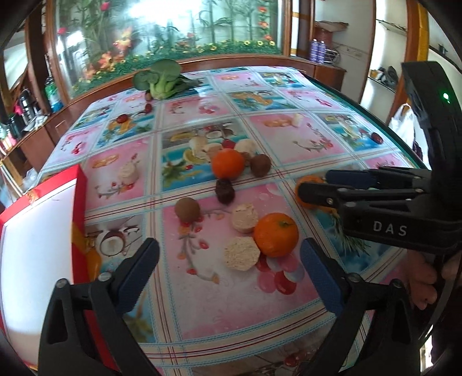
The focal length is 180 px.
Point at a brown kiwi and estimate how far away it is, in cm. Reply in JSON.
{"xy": [260, 165], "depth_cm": 18.2}
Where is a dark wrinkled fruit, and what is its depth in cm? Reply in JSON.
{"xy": [224, 190], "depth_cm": 16.8}
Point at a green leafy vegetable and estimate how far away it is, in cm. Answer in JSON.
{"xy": [162, 79], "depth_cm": 34.2}
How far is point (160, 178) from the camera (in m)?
0.201
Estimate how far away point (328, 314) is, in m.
0.098
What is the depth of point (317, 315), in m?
0.100
